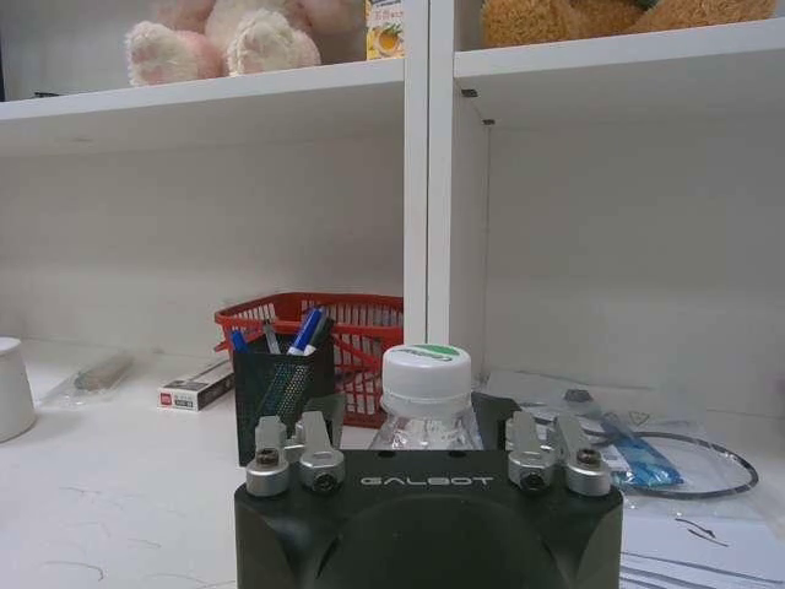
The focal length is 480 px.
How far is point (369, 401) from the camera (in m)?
0.505
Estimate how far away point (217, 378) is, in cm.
60.6
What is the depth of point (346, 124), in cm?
54.6
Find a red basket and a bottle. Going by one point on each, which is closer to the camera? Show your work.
Red basket: pixel (331, 329), depth ≈ 45.4 cm
Bottle: pixel (425, 399), depth ≈ 16.8 cm
Depths: 16.8 < 45.4
Answer: bottle
